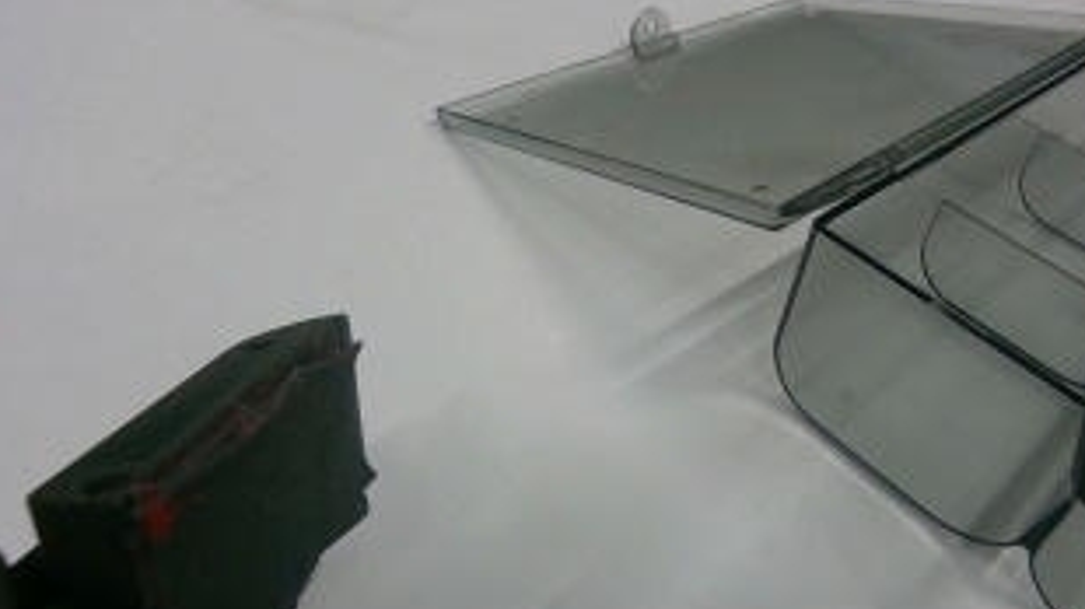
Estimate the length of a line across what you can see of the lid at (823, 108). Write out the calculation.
True size ≈ 15.1 cm
Endpoints: (483, 139), (1041, 89)
Size in the image = √((1041 - 483)² + (139 - 89)²) = 560 px
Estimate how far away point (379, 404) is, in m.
0.15
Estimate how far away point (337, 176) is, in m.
0.20
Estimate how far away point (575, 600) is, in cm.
13.0
